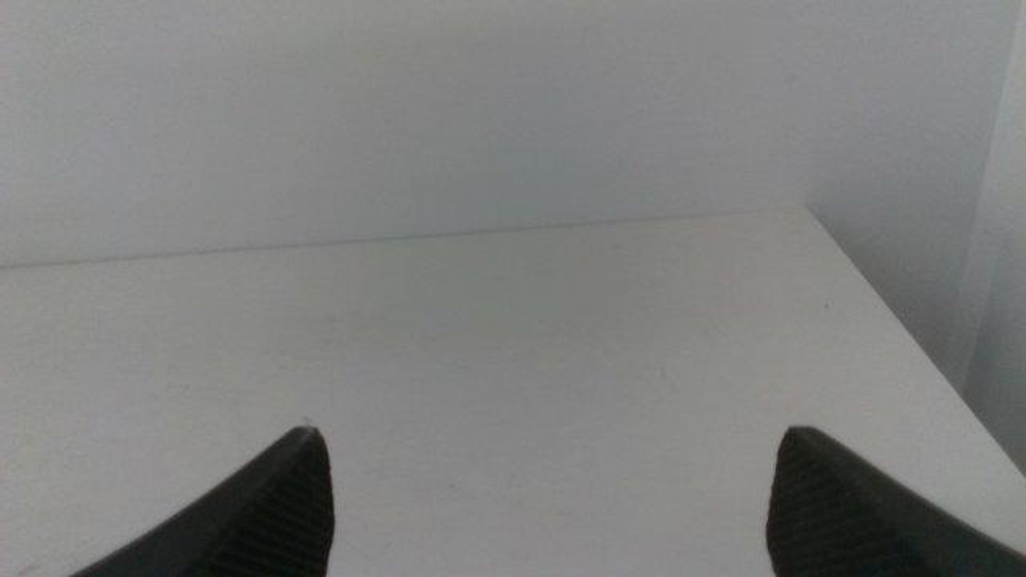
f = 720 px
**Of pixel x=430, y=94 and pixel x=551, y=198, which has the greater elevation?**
Pixel x=430, y=94

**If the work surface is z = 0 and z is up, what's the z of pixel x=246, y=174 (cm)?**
5.4 centimeters

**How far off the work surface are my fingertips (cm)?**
18.1 centimeters

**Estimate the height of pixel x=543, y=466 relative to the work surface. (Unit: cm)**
0.0 centimeters

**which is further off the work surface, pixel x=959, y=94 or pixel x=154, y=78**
Pixel x=154, y=78

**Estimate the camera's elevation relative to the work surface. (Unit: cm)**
26.7 centimeters

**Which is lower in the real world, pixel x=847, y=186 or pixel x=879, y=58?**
Pixel x=847, y=186

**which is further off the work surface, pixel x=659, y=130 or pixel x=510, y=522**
Pixel x=659, y=130

